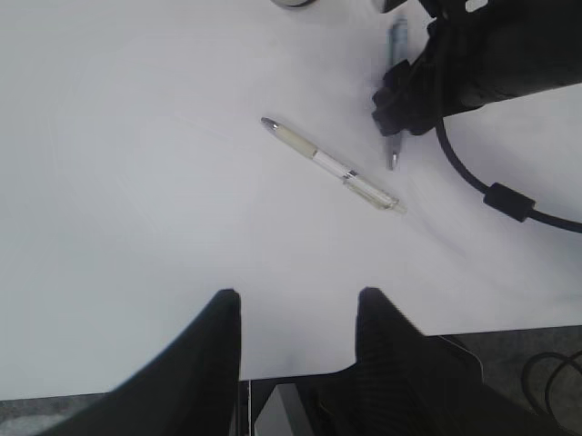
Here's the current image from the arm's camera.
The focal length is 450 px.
Operator: Is pixel (568,120) further back in the scene than pixel (380,104)? (Y/N)
Robot: Y.
Operator: Is pixel (529,349) further back in the scene than pixel (262,132)? (Y/N)
Robot: Y.
Operator: How far off is pixel (513,148) from whoever took this picture (millimeters)? Tell me briefly.
Robot: I'd say 415 millimetres.
Operator: Estimate how far from the lens pixel (350,34) is. Use millimeters. Tell me briefly.
Robot: About 401 millimetres from the camera.
Operator: From pixel (513,148), how far is pixel (380,104) (millimeters)? Tell me briefly.
Robot: Around 144 millimetres, point to point.
